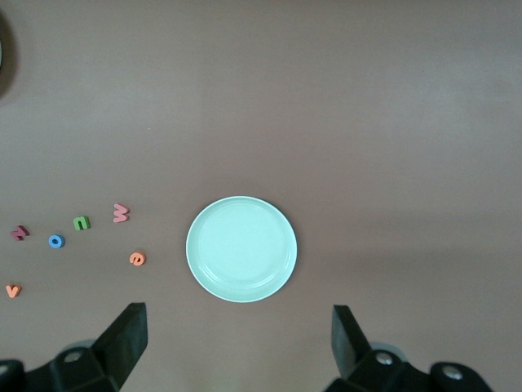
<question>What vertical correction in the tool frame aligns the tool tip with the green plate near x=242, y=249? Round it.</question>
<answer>Move 8 centimeters down.</answer>
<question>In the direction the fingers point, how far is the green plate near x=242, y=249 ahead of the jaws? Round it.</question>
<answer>Estimated 41 centimeters.</answer>
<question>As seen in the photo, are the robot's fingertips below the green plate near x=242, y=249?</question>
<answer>Yes.</answer>
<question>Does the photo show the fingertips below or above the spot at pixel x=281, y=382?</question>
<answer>In the photo, the fingertips are above the spot at pixel x=281, y=382.</answer>
